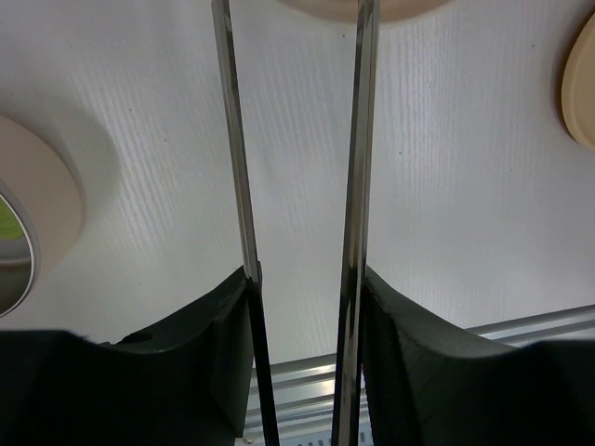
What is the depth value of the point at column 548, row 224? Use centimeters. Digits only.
28.2
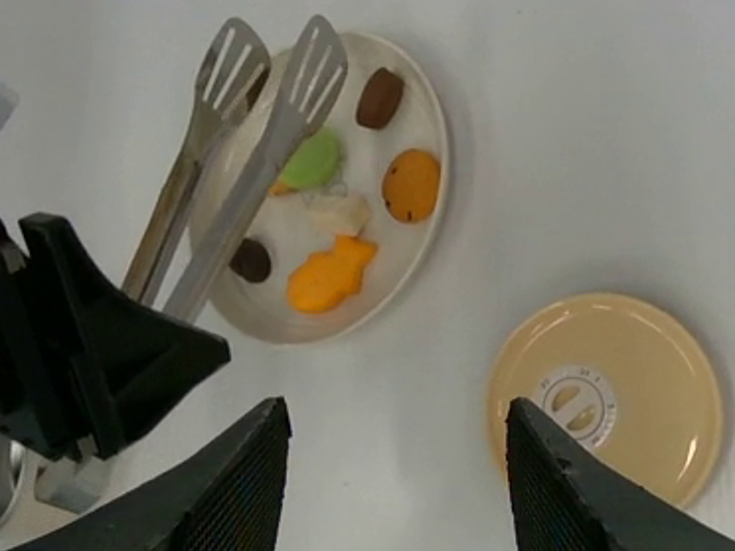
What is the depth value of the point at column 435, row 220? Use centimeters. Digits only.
42.5
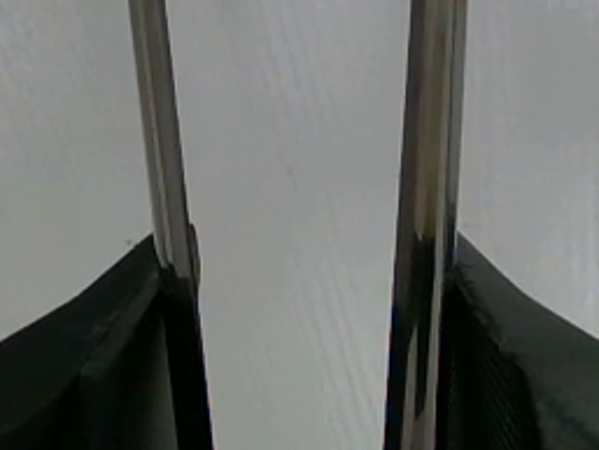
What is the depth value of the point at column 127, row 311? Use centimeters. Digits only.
10.7
